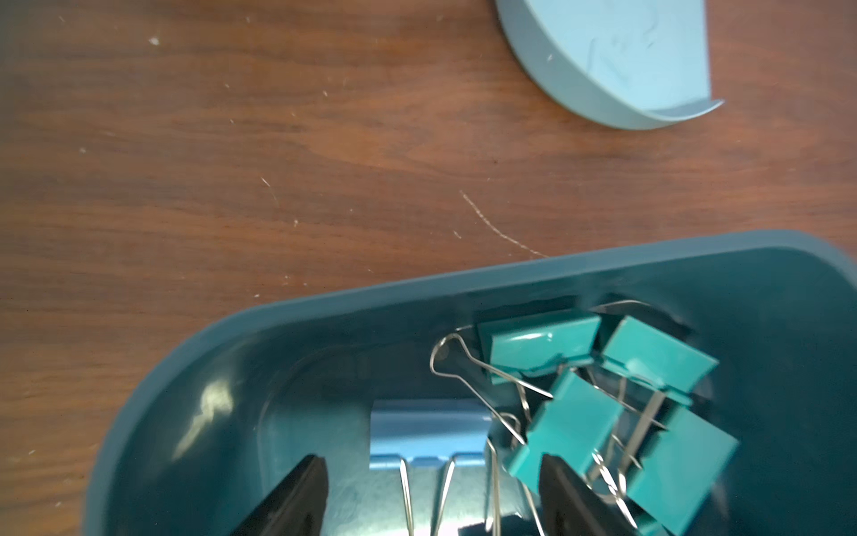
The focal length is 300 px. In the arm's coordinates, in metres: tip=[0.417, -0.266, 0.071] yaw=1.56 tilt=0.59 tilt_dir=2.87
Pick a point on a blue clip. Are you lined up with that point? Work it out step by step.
Blue clip: pixel (426, 436)
Spot straight below the gripper: (415, 419)
Gap right in the picture: about 0.005 m
Gap up in the picture: about -0.006 m
Picture right, in the arm's axes = (cos(yaw), sin(yaw)) = (cos(1.56), sin(1.56)) = (0.011, 1.000)
Picture up, in the arm's axes = (-sin(yaw), cos(yaw)) = (-1.000, 0.011)
Move = gap right * picture right + gap up * picture up = 0.005 * (0.011, 1.000) + (-0.006) * (-1.000, 0.011) = (0.006, 0.005) m
Goal = tip + move = (0.417, -0.266) + (0.006, 0.005) = (0.423, -0.261) m
Distance to move = sqrt(0.006^2 + 0.005^2) = 0.008 m
Lined up (within 0.02 m)? 0.008 < 0.02, so yes
